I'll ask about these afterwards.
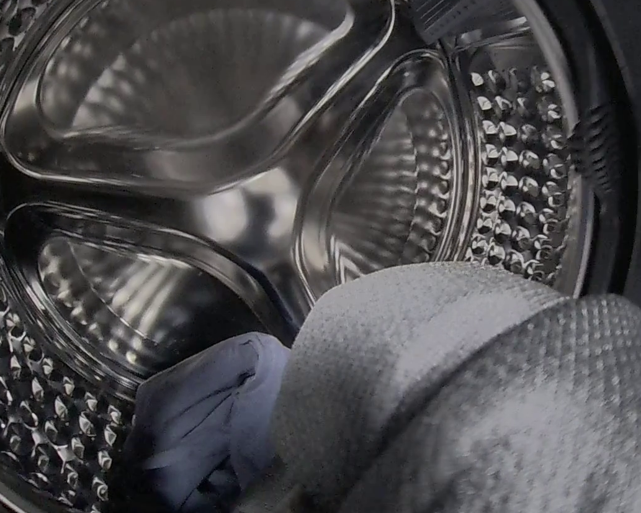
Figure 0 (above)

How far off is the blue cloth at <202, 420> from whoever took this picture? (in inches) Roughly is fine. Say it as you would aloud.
Ten inches.
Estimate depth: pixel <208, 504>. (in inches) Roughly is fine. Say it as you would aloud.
Nine inches.
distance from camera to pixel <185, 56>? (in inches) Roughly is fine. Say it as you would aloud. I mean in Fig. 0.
Ten inches.
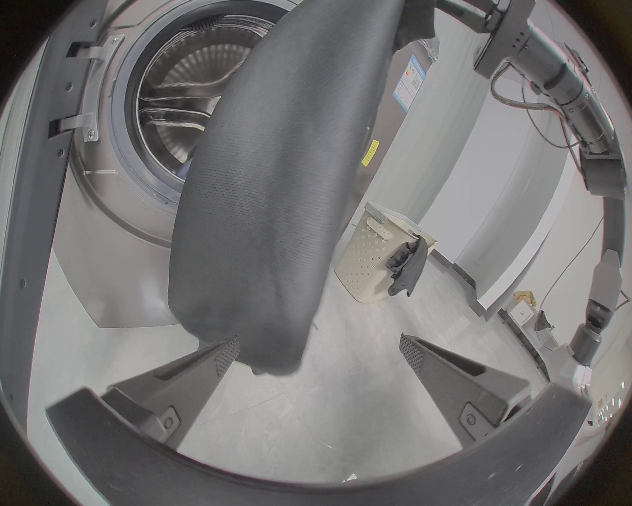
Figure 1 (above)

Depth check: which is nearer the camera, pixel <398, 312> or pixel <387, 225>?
Pixel <387, 225>.
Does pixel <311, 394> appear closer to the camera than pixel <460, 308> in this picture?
Yes.
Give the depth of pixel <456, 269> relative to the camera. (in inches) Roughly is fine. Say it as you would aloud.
Seventy-eight inches.
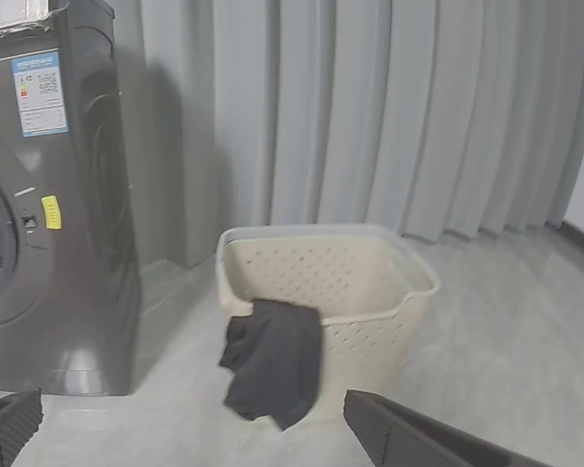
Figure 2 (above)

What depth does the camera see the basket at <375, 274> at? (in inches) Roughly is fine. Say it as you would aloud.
Thirty-one inches.
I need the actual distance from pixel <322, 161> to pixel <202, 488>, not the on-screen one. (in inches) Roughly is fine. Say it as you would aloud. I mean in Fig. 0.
Twelve inches.
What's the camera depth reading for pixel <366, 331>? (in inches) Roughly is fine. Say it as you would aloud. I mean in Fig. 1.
Twenty-two inches.
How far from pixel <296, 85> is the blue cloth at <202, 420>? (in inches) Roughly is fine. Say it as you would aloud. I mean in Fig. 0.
Eleven inches.
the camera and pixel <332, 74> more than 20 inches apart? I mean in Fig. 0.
No.
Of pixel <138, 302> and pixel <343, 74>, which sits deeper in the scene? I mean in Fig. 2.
Pixel <343, 74>.
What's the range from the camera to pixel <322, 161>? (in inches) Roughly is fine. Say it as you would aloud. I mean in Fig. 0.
Eleven inches.
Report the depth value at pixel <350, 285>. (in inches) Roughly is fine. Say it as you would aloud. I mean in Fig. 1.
Twenty-eight inches.
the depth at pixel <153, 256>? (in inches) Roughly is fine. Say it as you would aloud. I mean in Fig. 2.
Forty-three inches.
